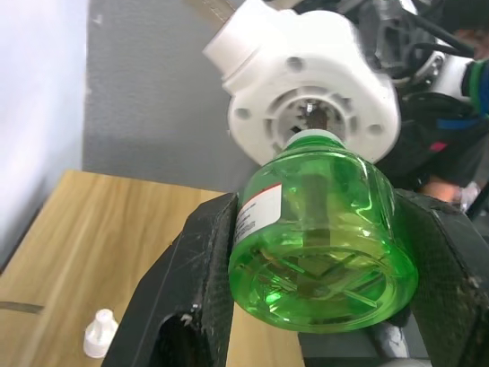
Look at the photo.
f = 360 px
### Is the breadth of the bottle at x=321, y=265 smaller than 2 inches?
yes

